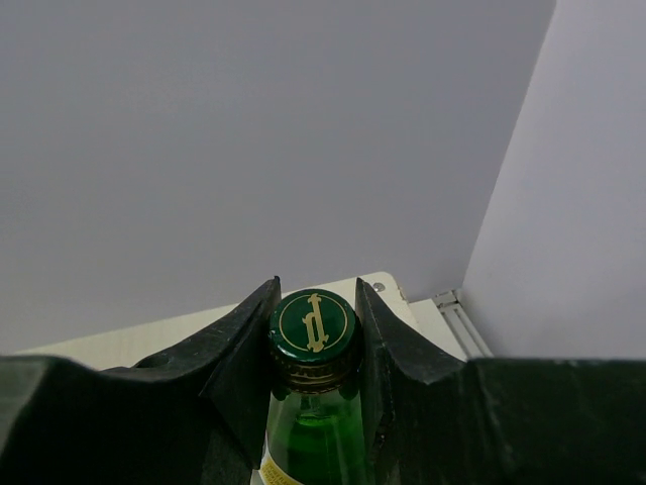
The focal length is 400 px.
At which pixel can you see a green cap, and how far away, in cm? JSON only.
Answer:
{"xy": [314, 322], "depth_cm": 10.2}

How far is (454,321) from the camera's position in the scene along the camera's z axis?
2.610ft

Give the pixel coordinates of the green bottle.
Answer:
(303, 441)

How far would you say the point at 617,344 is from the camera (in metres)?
0.502

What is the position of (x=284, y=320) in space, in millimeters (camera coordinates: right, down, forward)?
(-12, 20, 101)

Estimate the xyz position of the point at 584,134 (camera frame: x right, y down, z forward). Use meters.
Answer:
(0.314, -0.130, 0.486)

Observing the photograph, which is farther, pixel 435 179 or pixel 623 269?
pixel 435 179

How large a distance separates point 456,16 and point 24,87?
1.547ft

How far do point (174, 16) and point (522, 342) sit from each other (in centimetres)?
69.2

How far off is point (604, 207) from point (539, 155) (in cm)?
12.1

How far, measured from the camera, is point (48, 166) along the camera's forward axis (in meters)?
0.442

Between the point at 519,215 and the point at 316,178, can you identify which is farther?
the point at 519,215

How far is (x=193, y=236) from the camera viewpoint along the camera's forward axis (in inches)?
22.20

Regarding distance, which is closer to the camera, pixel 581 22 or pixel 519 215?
pixel 581 22

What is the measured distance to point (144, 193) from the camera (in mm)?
498

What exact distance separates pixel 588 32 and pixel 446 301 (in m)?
0.526

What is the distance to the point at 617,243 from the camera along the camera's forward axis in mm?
475

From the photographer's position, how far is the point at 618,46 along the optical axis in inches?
16.86

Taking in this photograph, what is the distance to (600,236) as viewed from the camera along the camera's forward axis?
1.622ft
